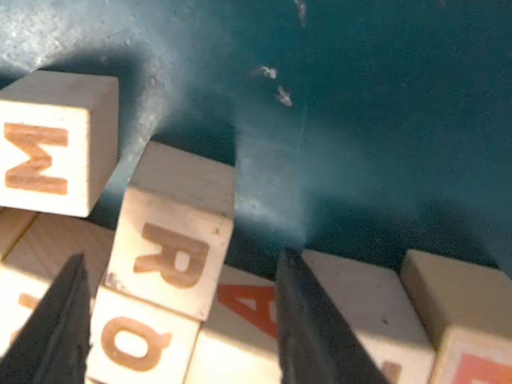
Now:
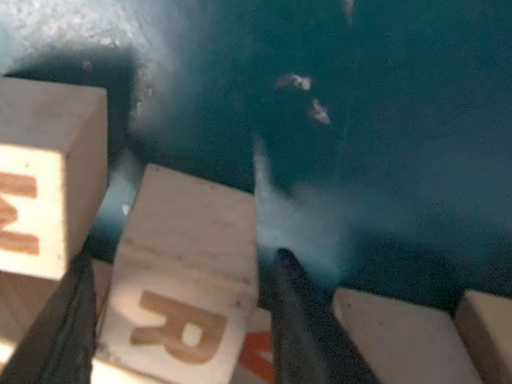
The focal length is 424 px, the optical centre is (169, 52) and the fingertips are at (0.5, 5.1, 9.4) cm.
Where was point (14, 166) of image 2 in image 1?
[52, 121]
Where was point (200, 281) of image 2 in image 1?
[188, 214]
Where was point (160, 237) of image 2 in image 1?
[158, 185]
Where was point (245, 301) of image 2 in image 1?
[223, 230]
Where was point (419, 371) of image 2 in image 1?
[365, 304]
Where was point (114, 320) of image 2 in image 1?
[121, 251]
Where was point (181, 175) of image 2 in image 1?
[176, 150]
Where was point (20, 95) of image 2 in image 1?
[52, 79]
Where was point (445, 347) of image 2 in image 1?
[388, 291]
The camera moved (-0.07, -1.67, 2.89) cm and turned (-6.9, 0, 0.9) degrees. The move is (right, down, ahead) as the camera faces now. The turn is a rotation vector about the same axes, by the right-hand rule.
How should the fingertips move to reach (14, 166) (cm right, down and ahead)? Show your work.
Same point in image 1: (52, 121)
Lens distortion: small
Corrected for the turn = (52, 121) rotated by (6.9, 0, -0.9) degrees = (54, 71)
Parallax in y = 71 − 166 = -95 px
Pixels from centre = 71 − 52 = 19 px
Depth = (focal length × move down − pixels from centre × move ahead) / parallax = (424 × (-1.67) − 19 × 2.89) / (-95) = (-708.08 − 54.91) / (-95) = -762.99 / (-95) = 8.0 cm
Right of the camera ≈ -2.9 cm
Down from the camera ≈ 2.0 cm
From the fingertips = (right, down, depth) − fingertips = (-2.9, 2.0, 8.0) − (0.5, 5.1, 9.4) = (-3.4, -3.1, -1.4) cm
Between the fingers? no
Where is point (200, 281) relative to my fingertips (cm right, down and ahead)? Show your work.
Same point in image 1: (188, 214)
Lens distortion: small
Corrected for the turn = (188, 214) rotated by (6.9, 0, -0.9) degrees = (189, 157)
Parallax in y = 157 − 281 = -124 px
Pixels from centre = 157 − 52 = 105 px
Depth = (focal length × move down − pixels from centre × move ahead) / parallax = (424 × (-1.67) − 105 × 2.89) / (-124) = (-708.08 − 303.45) / (-124) = -1011.53 / (-124) = 8.2 cm
Right of the camera ≈ 0.6 cm
Down from the camera ≈ 4.1 cm
From the fingertips = (right, down, depth) − fingertips = (0.6, 4.1, 8.2) − (0.5, 5.1, 9.4) = (0.1, -1.0, -1.2) cm
Between the fingers? maybe
